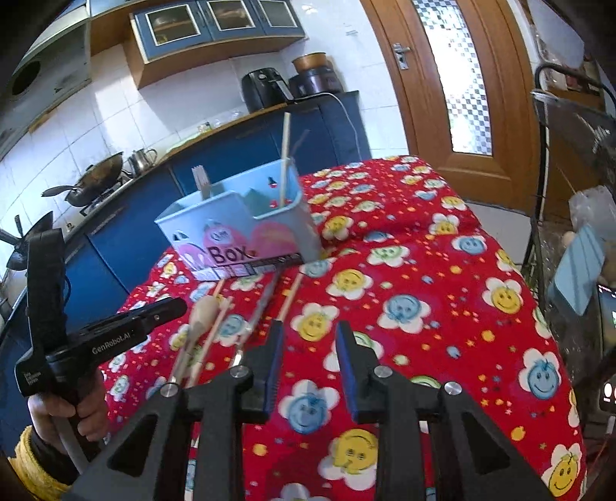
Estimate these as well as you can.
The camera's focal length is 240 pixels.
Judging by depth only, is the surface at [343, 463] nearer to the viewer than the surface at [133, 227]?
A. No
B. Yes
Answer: B. Yes
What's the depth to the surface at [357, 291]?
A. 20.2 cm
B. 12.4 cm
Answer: A. 20.2 cm
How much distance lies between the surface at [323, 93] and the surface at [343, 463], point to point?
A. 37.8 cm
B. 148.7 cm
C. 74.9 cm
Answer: B. 148.7 cm
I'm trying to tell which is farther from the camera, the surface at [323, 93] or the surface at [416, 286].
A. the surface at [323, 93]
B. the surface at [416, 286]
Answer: A. the surface at [323, 93]
